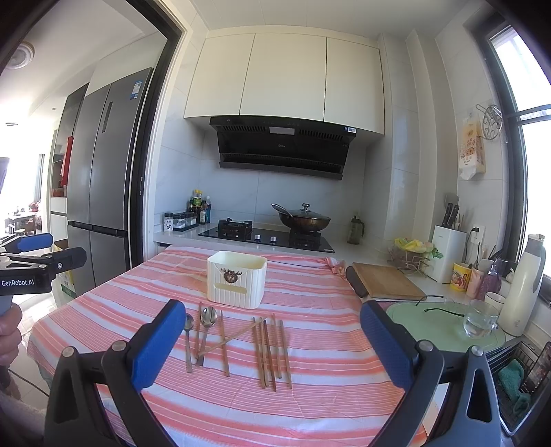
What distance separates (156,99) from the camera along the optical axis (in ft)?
2.801

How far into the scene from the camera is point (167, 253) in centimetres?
94.8

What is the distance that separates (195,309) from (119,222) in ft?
2.965

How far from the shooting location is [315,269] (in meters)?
0.961

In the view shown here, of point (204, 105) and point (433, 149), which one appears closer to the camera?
point (433, 149)

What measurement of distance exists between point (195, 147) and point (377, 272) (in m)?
1.440

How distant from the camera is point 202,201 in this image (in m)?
1.499

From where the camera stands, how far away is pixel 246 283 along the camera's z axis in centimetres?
56.5

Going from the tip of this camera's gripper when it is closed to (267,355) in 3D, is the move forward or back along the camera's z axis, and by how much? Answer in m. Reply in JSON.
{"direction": "forward", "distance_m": 0.270}

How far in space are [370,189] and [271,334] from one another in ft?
3.912

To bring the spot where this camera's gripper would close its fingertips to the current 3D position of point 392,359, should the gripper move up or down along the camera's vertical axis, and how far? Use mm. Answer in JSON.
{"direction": "down", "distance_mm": 17}

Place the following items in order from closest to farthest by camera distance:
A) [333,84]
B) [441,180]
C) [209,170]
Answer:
[441,180] < [333,84] < [209,170]

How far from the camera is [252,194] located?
1.576 metres

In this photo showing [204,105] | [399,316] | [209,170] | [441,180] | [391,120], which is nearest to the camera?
[399,316]

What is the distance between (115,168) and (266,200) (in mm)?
1092

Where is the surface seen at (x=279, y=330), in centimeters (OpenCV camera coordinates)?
(2.0, 23.3, 49.6)

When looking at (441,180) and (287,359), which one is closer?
(287,359)

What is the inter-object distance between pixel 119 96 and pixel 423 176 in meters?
1.954

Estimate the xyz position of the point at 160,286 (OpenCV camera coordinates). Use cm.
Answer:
(-36.8, 16.0, 61.6)

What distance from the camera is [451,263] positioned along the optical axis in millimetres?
696

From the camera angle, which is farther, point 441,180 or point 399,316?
point 441,180

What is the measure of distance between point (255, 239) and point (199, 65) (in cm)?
129.9

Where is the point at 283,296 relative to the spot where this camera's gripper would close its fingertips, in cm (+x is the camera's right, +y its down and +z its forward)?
(3.6, 15.8, 54.7)

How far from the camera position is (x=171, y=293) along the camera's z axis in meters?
0.589

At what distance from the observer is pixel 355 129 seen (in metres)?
1.064

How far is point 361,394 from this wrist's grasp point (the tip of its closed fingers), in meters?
0.340

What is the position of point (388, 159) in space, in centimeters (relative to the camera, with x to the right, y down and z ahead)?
(66.5, -44.8, 101.6)
